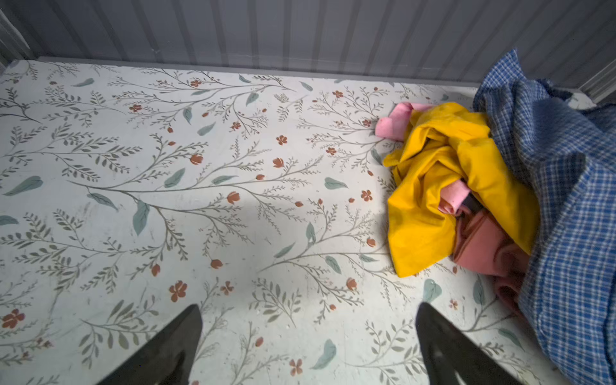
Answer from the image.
1. How deep is the cloth located at (557, 143) relative to the fingertips, in the gripper's pointing direction in meters? No need to be exact.
0.13
2. Teleop question: on the wrist feed, do I drive up or down to aim at the mustard garment located at (448, 151)?
up
3. what's the side-to-side gap from the fingers to the mustard garment located at (448, 151)
(in meters) No need to be exact.
right: 0.17
4. right shift needed to reach the dusty-pink garment located at (454, 193)?
Yes.
5. Compute the x-y correction (gripper frame, no approach) needed to point the gripper at the cloth located at (557, 143). (in meters) No need to be exact.
right: 0.23, then up: 0.04
6. What's the depth to the dusty-pink garment located at (454, 193) in meters? No need to be exact.
0.25
